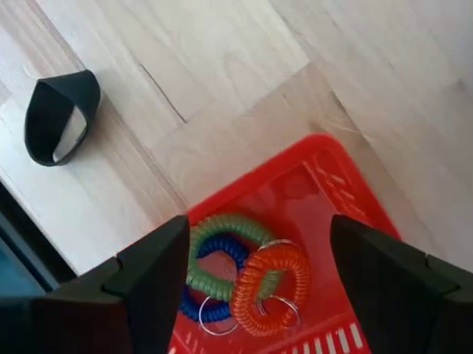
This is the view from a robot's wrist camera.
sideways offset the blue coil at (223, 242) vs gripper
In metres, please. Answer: 0.016 metres left
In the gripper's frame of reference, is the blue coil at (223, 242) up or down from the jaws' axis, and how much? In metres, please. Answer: 0.034 metres down
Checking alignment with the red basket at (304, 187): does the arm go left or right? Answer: right
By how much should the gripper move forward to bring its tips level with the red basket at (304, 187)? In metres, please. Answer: roughly 0.052 metres
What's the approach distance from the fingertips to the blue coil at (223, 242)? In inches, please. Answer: roughly 1.8 inches
